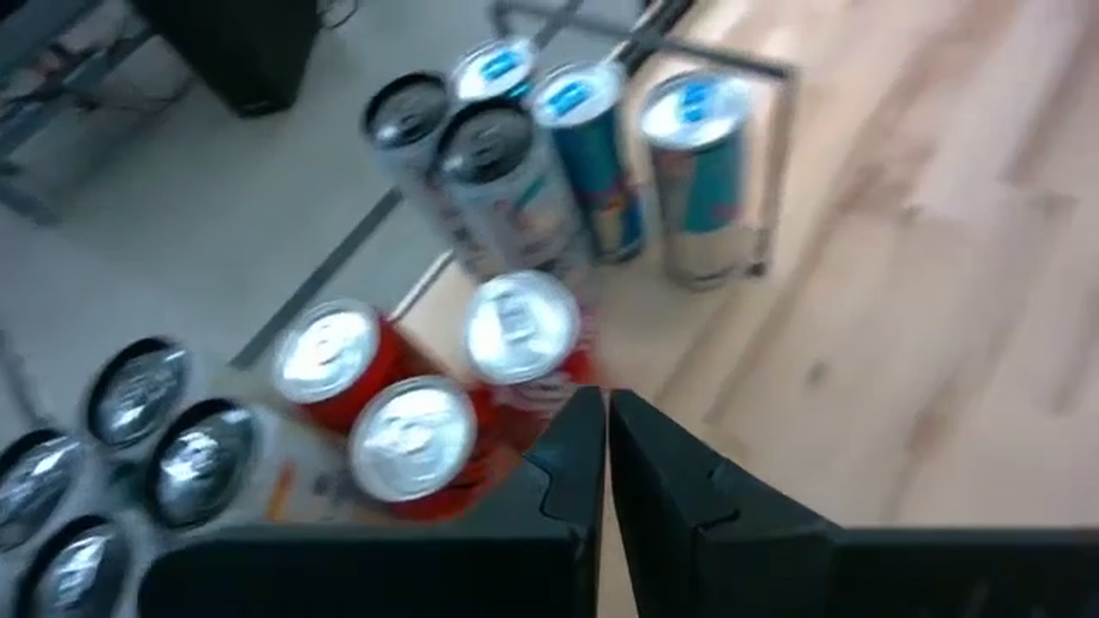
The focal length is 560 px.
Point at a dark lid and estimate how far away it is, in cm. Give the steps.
Pixel: (409, 103)
Edge pixels: (367, 136), (446, 83)
Span in pixels = sqrt((446 - 367)^2 + (136 - 83)^2) = 95 px
True span: about 5.0 cm
Depth = focal length * true span / span in pixels = 560 * 5.0 / 95 = 29.5 cm
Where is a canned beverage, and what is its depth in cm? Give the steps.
Pixel: (528, 335)
Edge pixels: (481, 378), (589, 325)
Span in pixels = sqrt((589 - 481)^2 + (378 - 325)^2) = 120 px
True span: about 5.3 cm
Depth = focal length * true span / span in pixels = 560 * 5.3 / 120 = 24.7 cm
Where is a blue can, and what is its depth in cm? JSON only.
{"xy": [577, 93], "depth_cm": 29.5}
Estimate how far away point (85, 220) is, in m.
2.19
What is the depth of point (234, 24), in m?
1.96
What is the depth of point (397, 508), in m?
0.23
